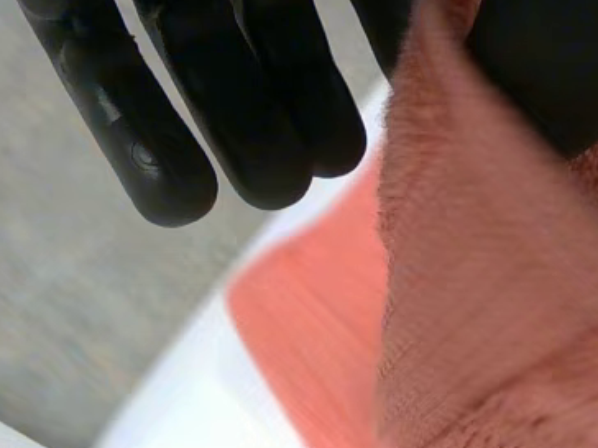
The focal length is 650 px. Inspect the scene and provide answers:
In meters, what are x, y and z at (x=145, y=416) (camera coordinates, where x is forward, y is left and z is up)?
(0.538, 0.125, -0.157)

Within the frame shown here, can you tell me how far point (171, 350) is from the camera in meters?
0.612

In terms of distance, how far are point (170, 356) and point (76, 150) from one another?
205 millimetres

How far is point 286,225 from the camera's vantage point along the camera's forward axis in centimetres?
56.2

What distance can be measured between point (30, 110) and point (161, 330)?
0.760 feet

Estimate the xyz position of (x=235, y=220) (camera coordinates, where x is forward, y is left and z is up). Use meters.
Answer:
(0.625, 0.060, 0.003)

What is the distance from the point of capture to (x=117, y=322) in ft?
2.028

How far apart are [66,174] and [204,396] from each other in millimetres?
258

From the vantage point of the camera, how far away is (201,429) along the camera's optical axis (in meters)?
0.414

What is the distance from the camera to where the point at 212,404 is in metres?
0.424

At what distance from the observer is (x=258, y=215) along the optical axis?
0.629 metres

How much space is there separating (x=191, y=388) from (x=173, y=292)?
0.156 meters

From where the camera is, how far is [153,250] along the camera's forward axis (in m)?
0.615

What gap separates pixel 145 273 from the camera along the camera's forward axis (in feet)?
2.022

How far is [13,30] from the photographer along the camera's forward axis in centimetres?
56.2

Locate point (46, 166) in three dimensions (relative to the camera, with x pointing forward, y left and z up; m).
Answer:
(0.585, 0.222, 0.051)
